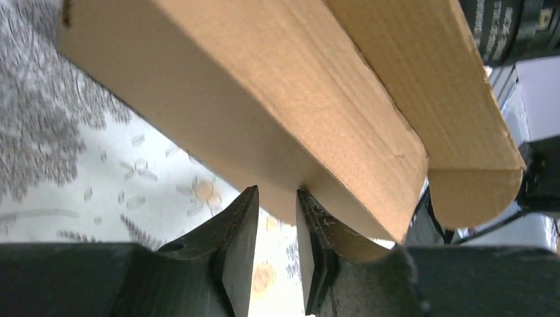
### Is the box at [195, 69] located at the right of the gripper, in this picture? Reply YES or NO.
NO.

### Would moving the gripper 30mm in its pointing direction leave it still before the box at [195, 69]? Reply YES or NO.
NO.

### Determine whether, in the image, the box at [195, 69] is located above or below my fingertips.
Above.

